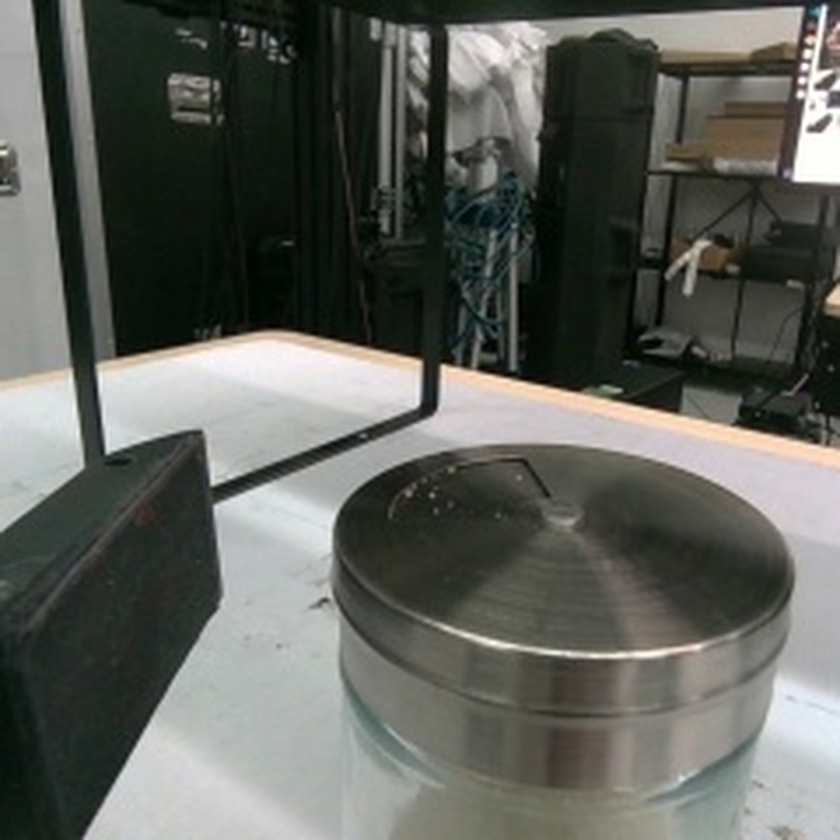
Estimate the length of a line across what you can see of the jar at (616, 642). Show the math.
Real size ≈ 4.2 cm
Edges: (341, 642), (782, 642)
Size in the image = 782 − 341 = 441 px
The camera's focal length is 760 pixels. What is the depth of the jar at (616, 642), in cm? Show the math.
Depth = focal length × real size / size in the image = 760 × 4.2 / 441 = 7.2 cm
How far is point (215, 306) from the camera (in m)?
1.991
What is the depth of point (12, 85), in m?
1.557
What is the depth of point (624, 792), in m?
0.065
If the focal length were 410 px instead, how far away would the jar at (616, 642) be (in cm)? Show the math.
Depth = focal length × real size / size in the image = 410 × 4.2 / 441 = 3.9 cm
